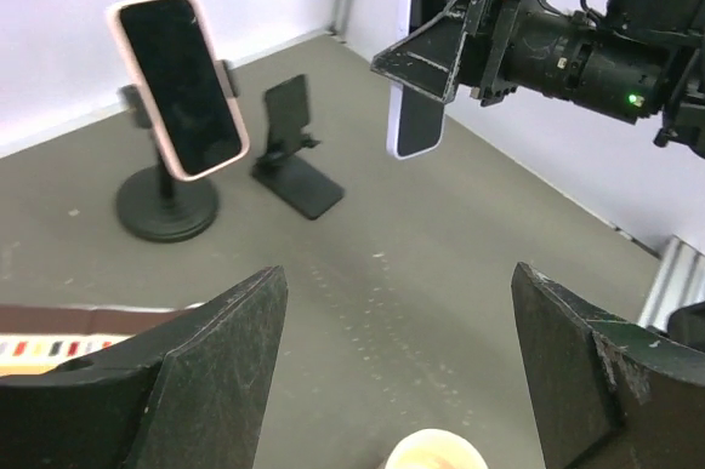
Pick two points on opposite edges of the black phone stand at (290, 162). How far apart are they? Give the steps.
Physical span ≈ 16.7 cm
Edges: (267, 91), (310, 220)
Span in pixels = √((310 - 267)² + (220 - 91)²) = 136 px
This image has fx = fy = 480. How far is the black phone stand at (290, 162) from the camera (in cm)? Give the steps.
Depth = focal length · physical span / span in pixels = 480 · 16.7 / 136 = 58.9 cm
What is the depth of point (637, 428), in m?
0.070
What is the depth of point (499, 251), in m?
0.653
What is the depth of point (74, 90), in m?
0.602
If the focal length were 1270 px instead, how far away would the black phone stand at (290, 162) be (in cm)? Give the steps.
Depth = focal length · physical span / span in pixels = 1270 · 16.7 / 136 = 155.9 cm
